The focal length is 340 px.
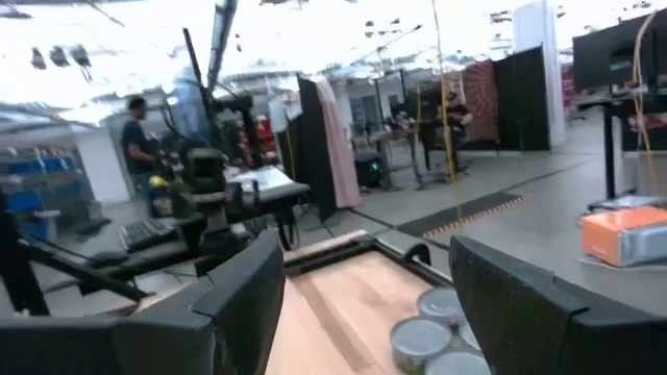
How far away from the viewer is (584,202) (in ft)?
10.73

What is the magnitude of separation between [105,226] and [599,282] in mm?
5400

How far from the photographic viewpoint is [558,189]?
12.479 ft

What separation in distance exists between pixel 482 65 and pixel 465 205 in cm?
321.7

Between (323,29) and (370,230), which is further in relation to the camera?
(323,29)

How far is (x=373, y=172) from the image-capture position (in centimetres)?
564.6

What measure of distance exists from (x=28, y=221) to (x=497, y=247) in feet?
19.01

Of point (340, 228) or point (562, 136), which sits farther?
point (562, 136)

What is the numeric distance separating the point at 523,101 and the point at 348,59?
116.99 inches

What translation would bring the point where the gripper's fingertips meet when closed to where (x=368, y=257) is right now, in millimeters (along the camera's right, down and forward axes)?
(66, 150, 744)

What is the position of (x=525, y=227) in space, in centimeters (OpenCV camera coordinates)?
(166.5, 32.7, 298.7)

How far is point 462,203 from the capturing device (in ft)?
13.08

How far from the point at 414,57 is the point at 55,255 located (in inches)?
222.25

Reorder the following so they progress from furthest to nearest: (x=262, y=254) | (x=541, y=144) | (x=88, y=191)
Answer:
(x=541, y=144) → (x=88, y=191) → (x=262, y=254)

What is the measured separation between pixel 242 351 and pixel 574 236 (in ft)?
10.42

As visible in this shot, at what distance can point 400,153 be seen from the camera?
6.20 m

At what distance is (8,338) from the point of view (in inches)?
1.32

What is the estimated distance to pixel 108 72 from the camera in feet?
15.41

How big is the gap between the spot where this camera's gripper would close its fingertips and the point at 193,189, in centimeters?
54.9

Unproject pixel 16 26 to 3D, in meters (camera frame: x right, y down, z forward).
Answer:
(-4.154, -2.118, 4.338)

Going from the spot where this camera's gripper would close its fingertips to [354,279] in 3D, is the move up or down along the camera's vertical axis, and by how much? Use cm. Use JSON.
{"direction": "down", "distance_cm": 17.9}

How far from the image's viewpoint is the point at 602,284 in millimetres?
1958

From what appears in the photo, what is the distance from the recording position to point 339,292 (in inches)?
27.77

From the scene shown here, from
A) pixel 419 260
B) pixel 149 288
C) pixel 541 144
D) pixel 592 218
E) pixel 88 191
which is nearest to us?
pixel 419 260

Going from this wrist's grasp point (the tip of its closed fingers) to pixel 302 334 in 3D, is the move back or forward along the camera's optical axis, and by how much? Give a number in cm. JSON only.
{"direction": "forward", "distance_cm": 46.9}

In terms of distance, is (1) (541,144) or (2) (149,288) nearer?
(2) (149,288)

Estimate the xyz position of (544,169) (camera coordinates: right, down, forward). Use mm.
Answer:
(2877, -300, 4686)
